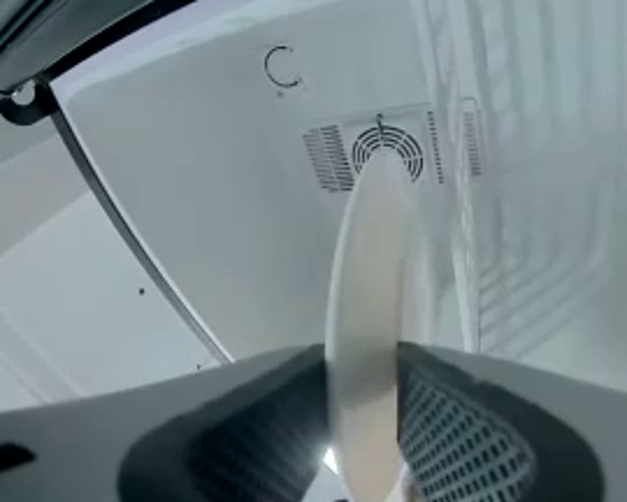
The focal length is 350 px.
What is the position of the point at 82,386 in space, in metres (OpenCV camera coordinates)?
(-1.593, 0.979, 2.250)

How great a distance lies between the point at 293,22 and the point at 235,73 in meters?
0.08

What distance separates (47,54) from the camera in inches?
5.58

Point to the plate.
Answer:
(370, 266)

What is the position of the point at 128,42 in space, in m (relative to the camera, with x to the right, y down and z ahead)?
(-0.098, -0.101, 0.151)

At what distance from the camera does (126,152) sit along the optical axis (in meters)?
0.26

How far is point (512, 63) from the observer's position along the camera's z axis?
25.3 cm

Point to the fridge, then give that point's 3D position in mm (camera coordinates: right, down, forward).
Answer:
(597, 147), at (280, -92, 267)

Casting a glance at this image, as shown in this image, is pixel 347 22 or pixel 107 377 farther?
pixel 107 377

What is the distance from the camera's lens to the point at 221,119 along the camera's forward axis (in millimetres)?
336

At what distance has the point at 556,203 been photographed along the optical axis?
1.078ft

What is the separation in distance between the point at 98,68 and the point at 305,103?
0.23 meters

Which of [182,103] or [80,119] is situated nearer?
[80,119]

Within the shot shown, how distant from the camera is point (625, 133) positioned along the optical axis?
0.24 m

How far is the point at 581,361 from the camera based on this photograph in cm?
29.1

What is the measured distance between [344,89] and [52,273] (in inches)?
97.04

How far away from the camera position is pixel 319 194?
447 mm

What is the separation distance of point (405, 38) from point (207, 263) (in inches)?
11.18

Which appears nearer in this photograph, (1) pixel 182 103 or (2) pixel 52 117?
(2) pixel 52 117
